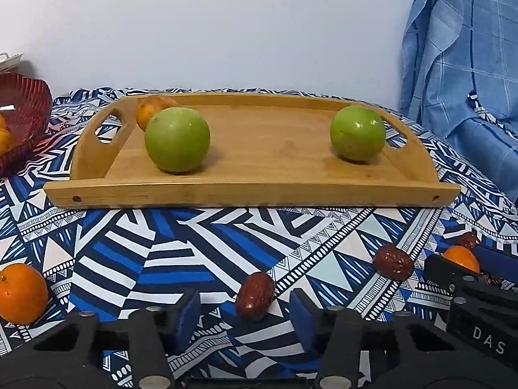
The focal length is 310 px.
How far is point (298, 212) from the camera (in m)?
0.25
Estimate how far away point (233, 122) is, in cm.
37.5
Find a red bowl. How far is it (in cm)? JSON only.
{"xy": [22, 99], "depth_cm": 35.4}
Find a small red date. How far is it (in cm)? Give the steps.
Pixel: (256, 292)
Edge pixels: (244, 318), (265, 273)
Size in pixels = sqrt((265 - 244)^2 + (318 - 273)^2) = 50 px
Physical size: about 2.9 cm
Depth = focal length * physical size / size in pixels = 310 * 2.9 / 50 = 18.0 cm
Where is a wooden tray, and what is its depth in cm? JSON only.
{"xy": [269, 152], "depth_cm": 31.3}
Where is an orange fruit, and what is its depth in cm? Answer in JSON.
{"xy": [20, 294], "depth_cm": 14.5}
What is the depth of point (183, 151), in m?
0.25
